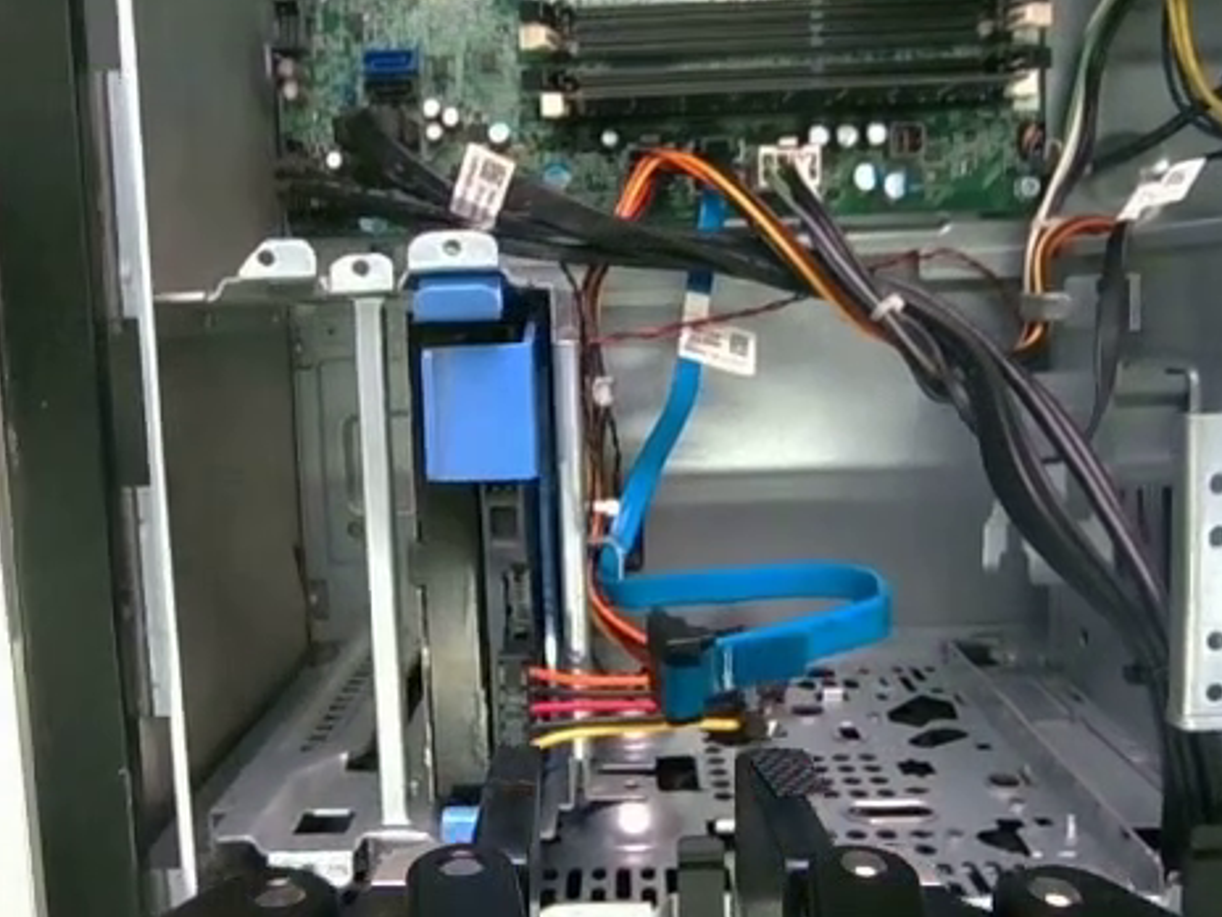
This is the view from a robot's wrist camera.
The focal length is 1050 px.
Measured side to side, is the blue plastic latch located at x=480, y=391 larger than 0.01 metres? yep
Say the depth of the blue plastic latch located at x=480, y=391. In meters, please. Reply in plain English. From where the picture was taken, the blue plastic latch located at x=480, y=391 is about 0.20 metres away.
